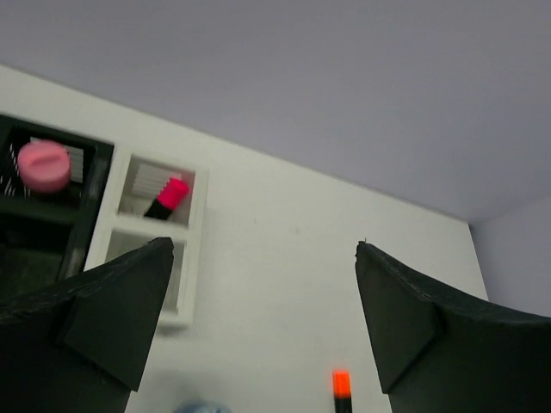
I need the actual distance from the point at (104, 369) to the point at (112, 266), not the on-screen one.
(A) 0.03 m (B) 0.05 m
A
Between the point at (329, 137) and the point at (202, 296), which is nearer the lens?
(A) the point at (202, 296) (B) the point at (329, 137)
A
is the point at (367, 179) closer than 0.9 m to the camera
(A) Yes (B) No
A
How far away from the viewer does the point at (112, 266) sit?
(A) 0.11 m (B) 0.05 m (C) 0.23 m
A
